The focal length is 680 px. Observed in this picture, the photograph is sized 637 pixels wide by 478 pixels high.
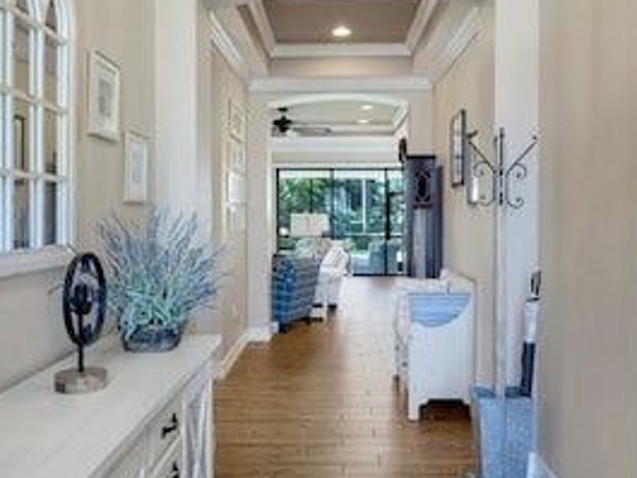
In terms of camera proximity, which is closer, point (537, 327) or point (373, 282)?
point (537, 327)

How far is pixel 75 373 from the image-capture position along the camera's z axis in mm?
1870

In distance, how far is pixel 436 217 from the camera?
22.8ft

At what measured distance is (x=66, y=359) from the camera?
2.26 meters

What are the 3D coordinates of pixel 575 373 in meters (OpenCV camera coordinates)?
(1.07, 0.56, 2.85)

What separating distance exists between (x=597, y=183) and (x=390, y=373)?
138 inches

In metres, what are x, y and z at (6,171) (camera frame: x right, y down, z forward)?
(-0.84, -0.18, 1.82)

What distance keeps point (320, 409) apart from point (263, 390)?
65cm

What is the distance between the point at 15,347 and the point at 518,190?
238 centimetres

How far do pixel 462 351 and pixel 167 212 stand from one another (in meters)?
2.21

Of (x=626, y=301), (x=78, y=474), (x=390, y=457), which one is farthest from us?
(x=390, y=457)

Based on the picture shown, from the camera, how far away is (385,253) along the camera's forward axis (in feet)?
53.1

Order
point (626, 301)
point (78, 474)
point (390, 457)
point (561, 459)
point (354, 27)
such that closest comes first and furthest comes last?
1. point (78, 474)
2. point (626, 301)
3. point (561, 459)
4. point (390, 457)
5. point (354, 27)

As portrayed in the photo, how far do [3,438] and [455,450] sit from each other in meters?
2.90

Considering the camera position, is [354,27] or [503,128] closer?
[503,128]

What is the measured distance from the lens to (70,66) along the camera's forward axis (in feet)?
7.35

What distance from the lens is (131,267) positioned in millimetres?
2359

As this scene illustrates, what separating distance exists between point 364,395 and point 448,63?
3.11 m

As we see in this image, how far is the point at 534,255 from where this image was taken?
3.34m

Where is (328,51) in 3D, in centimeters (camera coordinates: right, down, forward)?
(10, -198, 713)

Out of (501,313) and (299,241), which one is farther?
(299,241)

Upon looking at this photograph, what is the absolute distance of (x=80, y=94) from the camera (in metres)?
2.38

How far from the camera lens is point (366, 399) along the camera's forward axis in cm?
492
